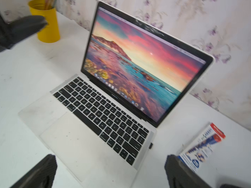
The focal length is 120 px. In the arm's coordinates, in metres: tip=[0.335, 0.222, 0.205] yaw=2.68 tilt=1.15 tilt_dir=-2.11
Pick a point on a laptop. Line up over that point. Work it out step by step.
Laptop: at (66, 131)
Spot straight below the gripper: (93, 182)
Gap right in the image ≈ -0.074 m
Gap up in the image ≈ 0.095 m
Image right, in the arm's axes = (cos(yaw), sin(yaw)) = (cos(2.68), sin(2.68)) = (-0.895, 0.445)
Image up, in the arm's axes = (-sin(yaw), cos(yaw)) = (-0.445, -0.895)
Move = gap right × image right + gap up × image up = -0.074 × (-0.895, 0.445) + 0.095 × (-0.445, -0.895) = (0.024, -0.118) m
New position = tip + move = (0.335, 0.222) + (0.024, -0.118) = (0.359, 0.104) m
Length of the move = √(0.024² + (-0.118)²) = 0.120 m
Already lined up (within 0.02 m)? 0.120 ≥ 0.02, so no
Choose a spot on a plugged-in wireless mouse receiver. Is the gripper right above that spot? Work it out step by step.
Plugged-in wireless mouse receiver: at (150, 145)
Spot straight below the gripper: (93, 182)
Gap right in the image ≈ 0.142 m
Gap up in the image ≈ 0.078 m
Image right, in the arm's axes = (cos(yaw), sin(yaw)) = (cos(2.68), sin(2.68)) = (-0.895, 0.445)
Image up, in the arm's axes = (-sin(yaw), cos(yaw)) = (-0.445, -0.895)
Move = gap right × image right + gap up × image up = 0.142 × (-0.895, 0.445) + 0.078 × (-0.445, -0.895) = (-0.162, -0.007) m
New position = tip + move = (0.335, 0.222) + (-0.162, -0.007) = (0.173, 0.215) m
Length of the move = √((-0.162)² + (-0.007)²) = 0.162 m
Lined up (within 0.02 m)? 0.162 ≥ 0.02, so no
